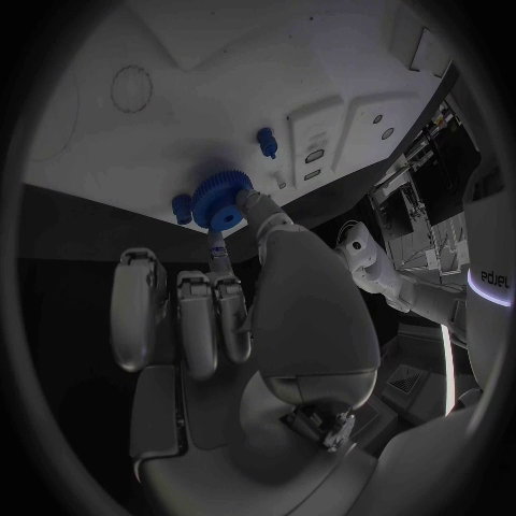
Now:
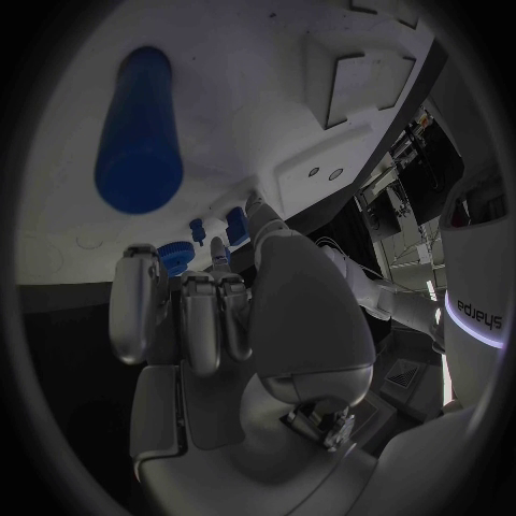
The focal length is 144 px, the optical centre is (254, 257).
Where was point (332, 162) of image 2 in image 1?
[390, 117]
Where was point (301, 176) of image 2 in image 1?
[367, 120]
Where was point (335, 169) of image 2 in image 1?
[389, 127]
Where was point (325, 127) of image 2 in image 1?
[409, 67]
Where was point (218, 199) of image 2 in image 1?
[301, 107]
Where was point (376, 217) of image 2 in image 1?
[389, 216]
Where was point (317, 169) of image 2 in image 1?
[381, 117]
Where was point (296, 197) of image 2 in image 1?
[352, 148]
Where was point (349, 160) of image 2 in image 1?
[398, 124]
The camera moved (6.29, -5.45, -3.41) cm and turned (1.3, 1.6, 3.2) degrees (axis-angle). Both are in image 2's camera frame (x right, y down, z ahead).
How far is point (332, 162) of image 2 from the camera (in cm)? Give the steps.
Match in image 1: (390, 117)
Lens distortion: too large to triangulate
Depth ≈ 13.4 cm
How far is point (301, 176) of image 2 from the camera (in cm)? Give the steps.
Match in image 1: (367, 120)
Lens distortion: too large to triangulate
Depth ≈ 14.0 cm
